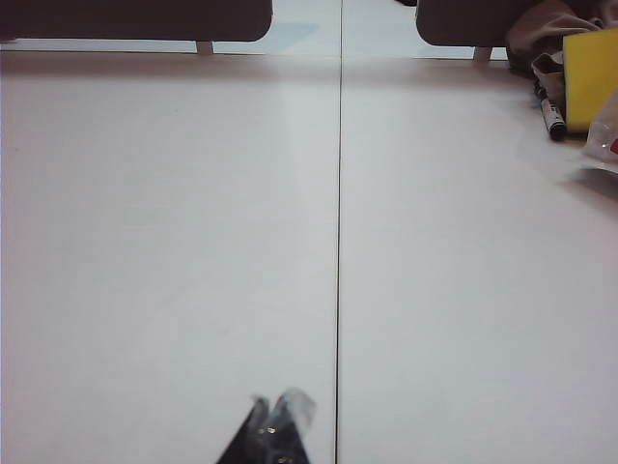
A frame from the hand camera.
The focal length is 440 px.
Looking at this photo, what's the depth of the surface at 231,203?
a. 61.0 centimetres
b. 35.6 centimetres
b.
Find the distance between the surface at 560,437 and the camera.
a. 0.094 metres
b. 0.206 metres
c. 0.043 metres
b.
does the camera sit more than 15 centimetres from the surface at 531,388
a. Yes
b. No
a.
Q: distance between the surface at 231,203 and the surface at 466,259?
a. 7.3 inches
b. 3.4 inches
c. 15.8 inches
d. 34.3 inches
a.
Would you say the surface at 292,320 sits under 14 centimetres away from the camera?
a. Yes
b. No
b.
